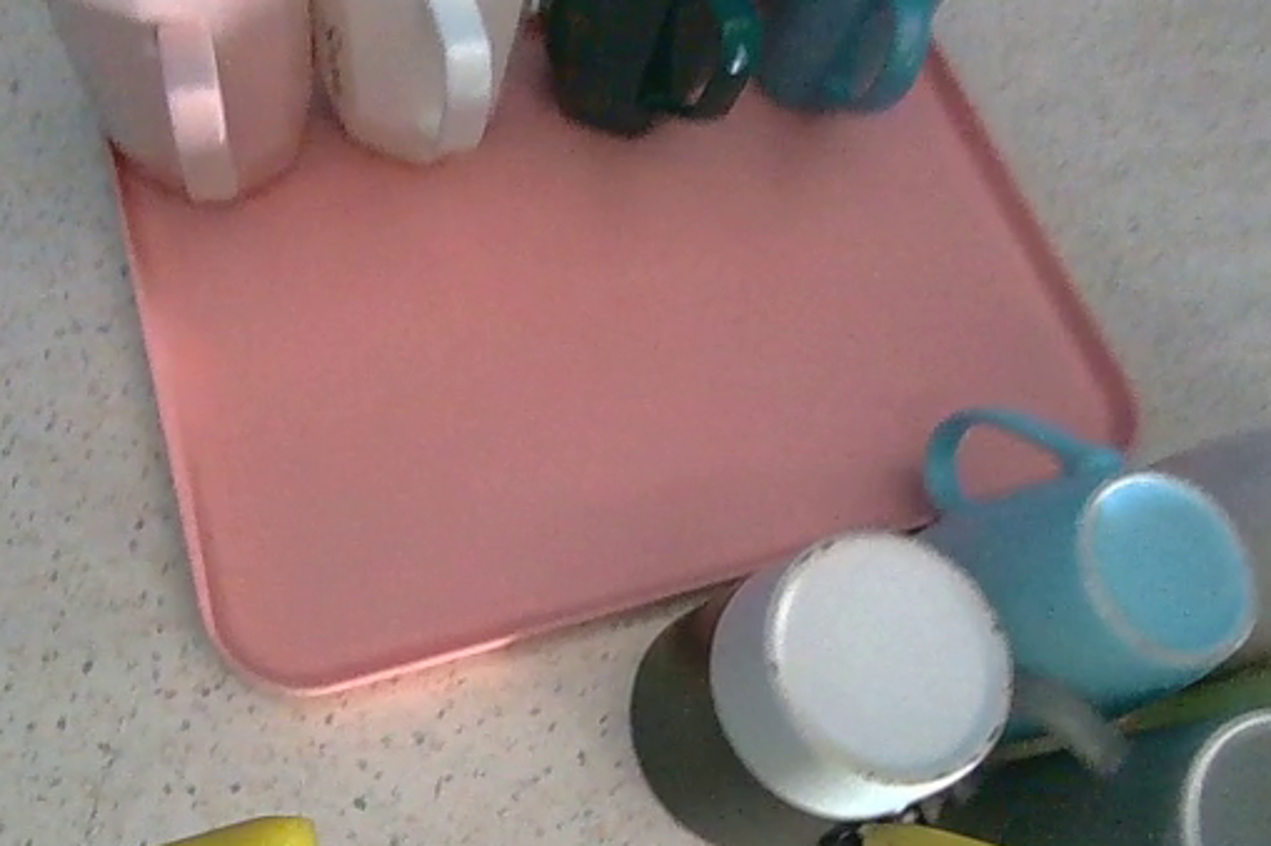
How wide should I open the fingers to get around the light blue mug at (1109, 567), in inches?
2.5 inches.

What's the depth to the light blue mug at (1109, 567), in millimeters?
263 millimeters.

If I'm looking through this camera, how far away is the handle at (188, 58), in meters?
0.273 meters.

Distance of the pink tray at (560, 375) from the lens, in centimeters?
37.2 centimeters.

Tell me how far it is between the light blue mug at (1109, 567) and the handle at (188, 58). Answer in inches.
11.5 inches.

